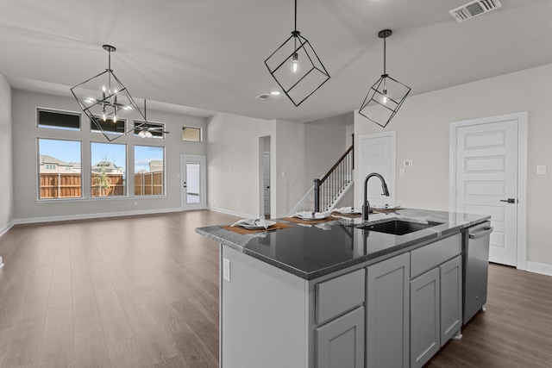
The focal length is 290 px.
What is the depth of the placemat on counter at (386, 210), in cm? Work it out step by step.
Opposite edges: (369, 209), (403, 209)
Physical span ≈ 34.6 cm
Span in the image = 403 − 369 = 34 px
Depth = focal length × physical span ÷ span in the image = 290 × 34.6 ÷ 34 = 295.1 cm
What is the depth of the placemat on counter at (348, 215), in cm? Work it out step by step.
Opposite edges: (331, 214), (361, 216)
Physical span ≈ 27.2 cm
Span in the image = √((361 − 331)² + (216 − 214)²) = 30 px
Depth = focal length × physical span ÷ span in the image = 290 × 27.2 ÷ 30 = 262.9 cm
